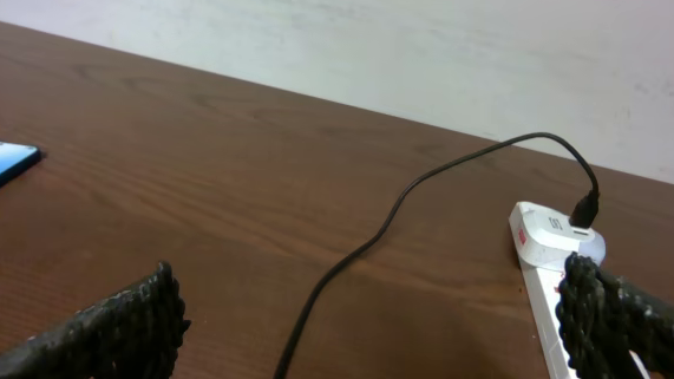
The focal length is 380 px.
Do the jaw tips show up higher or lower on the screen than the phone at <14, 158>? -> lower
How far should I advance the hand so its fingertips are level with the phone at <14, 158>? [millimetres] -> about 257 mm
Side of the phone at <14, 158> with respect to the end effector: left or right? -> left
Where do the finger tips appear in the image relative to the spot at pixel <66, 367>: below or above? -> above
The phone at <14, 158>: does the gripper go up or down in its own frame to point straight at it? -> down
